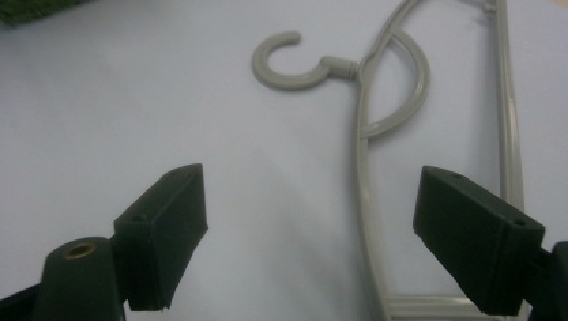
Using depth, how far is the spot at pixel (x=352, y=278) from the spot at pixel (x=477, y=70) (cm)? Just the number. 19.5
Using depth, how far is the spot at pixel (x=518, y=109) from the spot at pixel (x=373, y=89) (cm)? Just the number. 10.4
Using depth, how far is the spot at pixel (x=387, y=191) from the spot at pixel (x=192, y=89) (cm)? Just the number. 15.6
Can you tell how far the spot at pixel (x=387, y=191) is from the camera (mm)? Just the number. 181
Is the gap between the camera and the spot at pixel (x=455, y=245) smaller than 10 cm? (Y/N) Y
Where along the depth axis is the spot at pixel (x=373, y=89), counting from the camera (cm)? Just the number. 22.3
